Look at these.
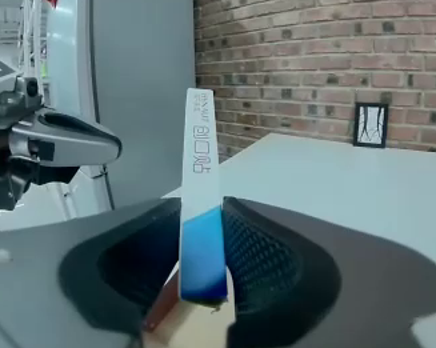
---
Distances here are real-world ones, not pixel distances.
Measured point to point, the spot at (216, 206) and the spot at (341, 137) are 74.9cm apart.
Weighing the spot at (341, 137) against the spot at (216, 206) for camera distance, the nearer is the spot at (216, 206).
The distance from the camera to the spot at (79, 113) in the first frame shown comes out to 53.3cm.
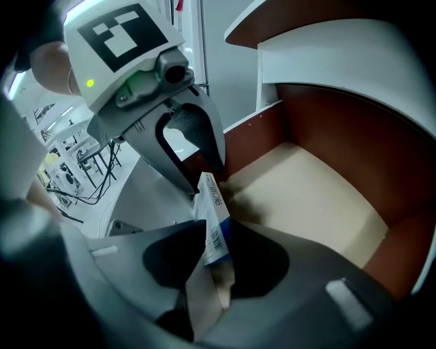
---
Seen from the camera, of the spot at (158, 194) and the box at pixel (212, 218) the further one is the spot at (158, 194).
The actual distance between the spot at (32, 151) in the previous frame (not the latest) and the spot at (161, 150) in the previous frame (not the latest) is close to 71.4cm.
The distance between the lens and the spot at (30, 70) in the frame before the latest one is 115.8cm.
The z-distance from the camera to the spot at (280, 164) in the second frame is 19.7cm.
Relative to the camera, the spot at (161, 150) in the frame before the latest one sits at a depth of 84.9cm.
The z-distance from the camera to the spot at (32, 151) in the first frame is 14.4cm.
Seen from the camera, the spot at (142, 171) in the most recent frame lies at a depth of 14.0cm.
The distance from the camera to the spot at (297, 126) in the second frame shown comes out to 16.9cm.
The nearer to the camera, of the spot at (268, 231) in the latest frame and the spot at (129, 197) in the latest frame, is the spot at (268, 231) in the latest frame.
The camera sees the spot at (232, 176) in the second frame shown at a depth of 24.6cm.
